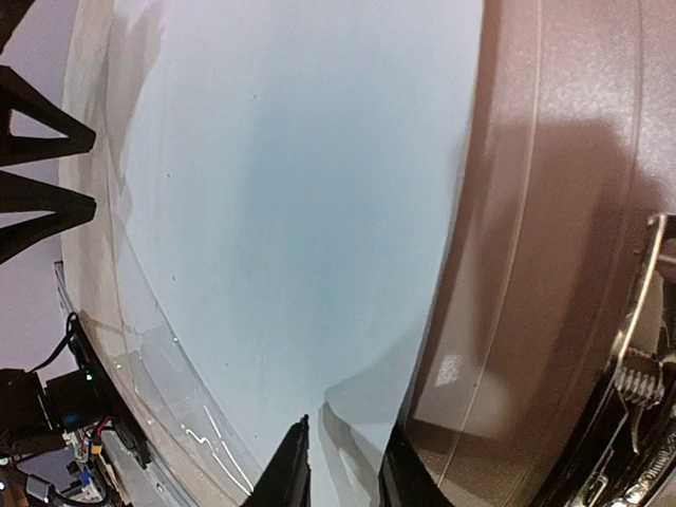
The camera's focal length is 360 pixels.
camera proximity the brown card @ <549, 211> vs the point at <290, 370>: The brown card @ <549, 211>
